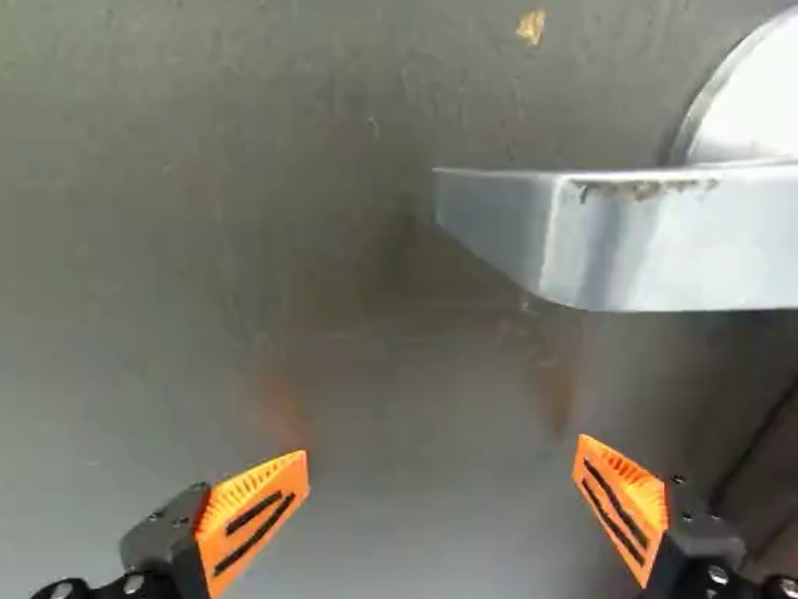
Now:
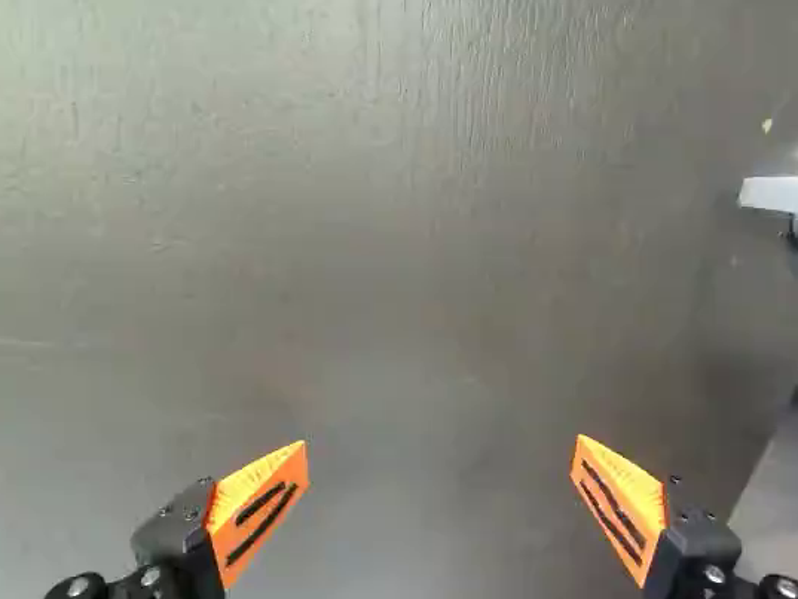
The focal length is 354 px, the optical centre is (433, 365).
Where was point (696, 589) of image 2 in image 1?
on the gripper
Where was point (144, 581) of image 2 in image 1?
on the gripper
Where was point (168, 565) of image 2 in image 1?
on the gripper
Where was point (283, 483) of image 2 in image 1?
on the gripper
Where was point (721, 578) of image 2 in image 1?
on the gripper
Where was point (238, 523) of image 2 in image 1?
on the gripper
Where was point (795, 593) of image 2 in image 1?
on the gripper
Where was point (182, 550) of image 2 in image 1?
on the gripper
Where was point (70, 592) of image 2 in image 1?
on the gripper
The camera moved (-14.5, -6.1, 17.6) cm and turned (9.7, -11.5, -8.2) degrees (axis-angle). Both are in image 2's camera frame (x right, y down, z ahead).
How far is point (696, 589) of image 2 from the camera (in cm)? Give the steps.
Match in image 1: it moves with the camera, so can't triangulate
Depth ≈ 9.8 cm
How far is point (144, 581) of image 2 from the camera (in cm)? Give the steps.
Match in image 1: it moves with the camera, so can't triangulate
Depth ≈ 9.8 cm
